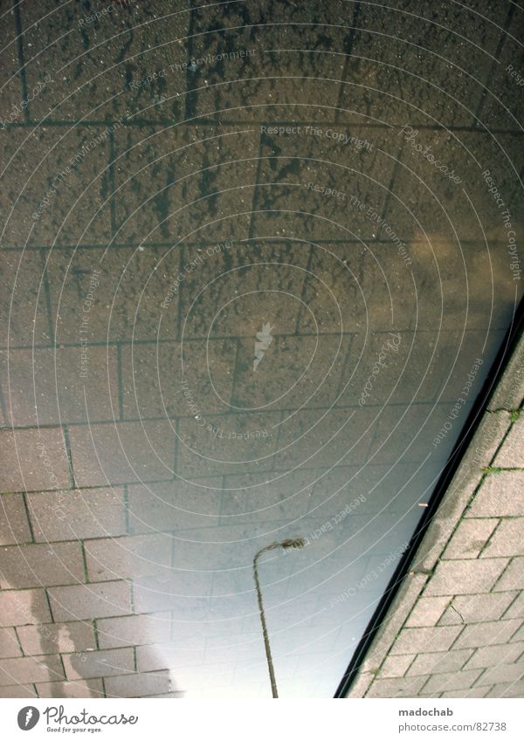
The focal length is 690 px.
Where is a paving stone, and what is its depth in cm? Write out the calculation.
Location: (462, 488)
Endpoints: (420, 568), (502, 411)
Size in the image = sqrt((502 - 420)**2 + (568 - 411)**2) = 177 px
Real size ~ 58.0 cm
Depth = focal length * real size / size in the image = 690 * 58.0 / 177 = 226.1 cm
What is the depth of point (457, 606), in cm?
257.0
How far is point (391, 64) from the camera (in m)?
1.586
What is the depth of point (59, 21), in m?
1.472
